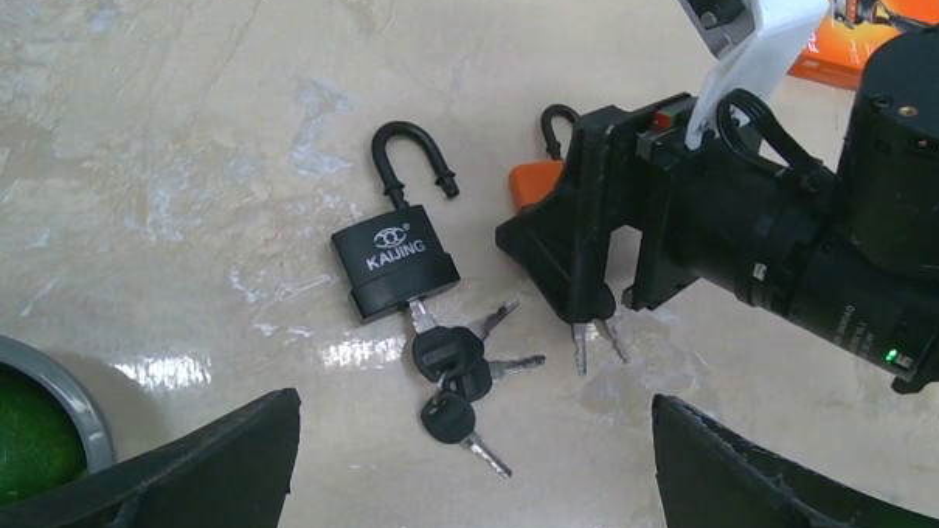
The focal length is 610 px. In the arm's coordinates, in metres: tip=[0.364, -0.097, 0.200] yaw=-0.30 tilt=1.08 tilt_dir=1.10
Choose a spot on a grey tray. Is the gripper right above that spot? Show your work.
Grey tray: pixel (83, 418)
Where the gripper would land: (380, 423)
Gap right in the picture: about -0.118 m
Gap up in the picture: about -0.001 m
Picture right, in the arm's axes = (cos(yaw), sin(yaw)) = (cos(-0.30), sin(-0.30)) = (0.955, -0.296)
Picture up, in the arm's axes = (-sin(yaw), cos(yaw)) = (0.296, 0.955)
Move = gap right * picture right + gap up * picture up = -0.118 * (0.955, -0.296) + (-0.001) * (0.296, 0.955) = (-0.113, 0.034) m
Goal = tip + move = (0.364, -0.097) + (-0.113, 0.034) = (0.251, -0.063) m
Distance to move = sqrt((-0.113)^2 + 0.034^2) = 0.118 m
Lined up (within 0.02 m)? 0.118 >= 0.02, so no
